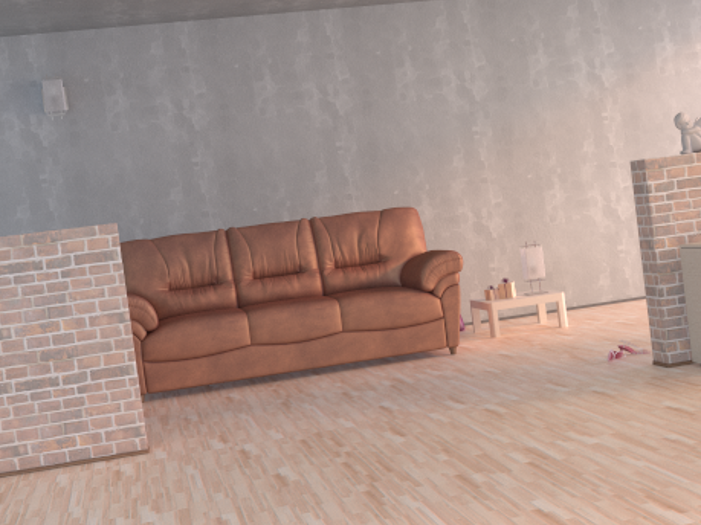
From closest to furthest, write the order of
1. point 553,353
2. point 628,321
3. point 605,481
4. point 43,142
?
point 605,481 < point 553,353 < point 628,321 < point 43,142

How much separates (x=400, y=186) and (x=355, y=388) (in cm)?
294

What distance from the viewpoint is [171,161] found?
32.5 feet

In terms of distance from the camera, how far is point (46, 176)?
977 centimetres

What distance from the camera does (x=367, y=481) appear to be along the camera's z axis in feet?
16.2

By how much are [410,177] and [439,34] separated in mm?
1107

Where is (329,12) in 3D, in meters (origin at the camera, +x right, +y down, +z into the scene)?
(-0.15, -1.84, 10.07)

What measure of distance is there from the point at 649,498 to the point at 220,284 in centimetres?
518

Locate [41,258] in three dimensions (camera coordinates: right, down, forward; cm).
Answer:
(-136, -2, 620)

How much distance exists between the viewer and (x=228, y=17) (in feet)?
32.6

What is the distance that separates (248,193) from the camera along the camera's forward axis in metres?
10.00

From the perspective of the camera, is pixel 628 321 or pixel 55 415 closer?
pixel 55 415

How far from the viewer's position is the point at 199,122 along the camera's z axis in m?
9.93

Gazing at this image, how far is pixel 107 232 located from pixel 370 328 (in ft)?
8.25

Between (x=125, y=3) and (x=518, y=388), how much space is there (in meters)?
3.89

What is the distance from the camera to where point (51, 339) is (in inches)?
245

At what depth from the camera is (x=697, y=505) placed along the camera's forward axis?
12.8ft

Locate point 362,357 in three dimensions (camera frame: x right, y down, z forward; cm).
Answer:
(8, 59, 839)

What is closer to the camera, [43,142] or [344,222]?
[344,222]

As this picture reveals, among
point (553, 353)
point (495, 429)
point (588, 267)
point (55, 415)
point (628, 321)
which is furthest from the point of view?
point (588, 267)

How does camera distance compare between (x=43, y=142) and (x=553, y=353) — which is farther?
(x=43, y=142)

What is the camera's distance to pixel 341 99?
33.1ft

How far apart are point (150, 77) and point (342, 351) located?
2.77 m
